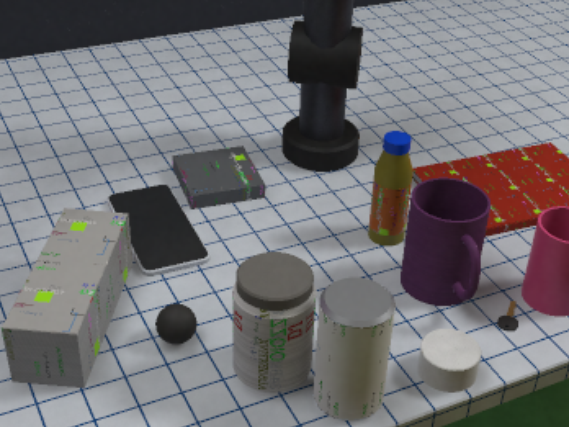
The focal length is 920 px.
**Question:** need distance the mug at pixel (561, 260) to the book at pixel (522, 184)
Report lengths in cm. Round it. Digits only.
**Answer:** 25

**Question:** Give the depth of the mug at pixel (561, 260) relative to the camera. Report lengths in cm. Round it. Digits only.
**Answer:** 92

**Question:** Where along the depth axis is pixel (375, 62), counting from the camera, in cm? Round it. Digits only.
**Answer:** 145

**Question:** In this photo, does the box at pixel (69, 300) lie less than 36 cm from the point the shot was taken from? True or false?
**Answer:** false

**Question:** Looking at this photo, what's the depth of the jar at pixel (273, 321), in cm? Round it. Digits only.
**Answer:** 81

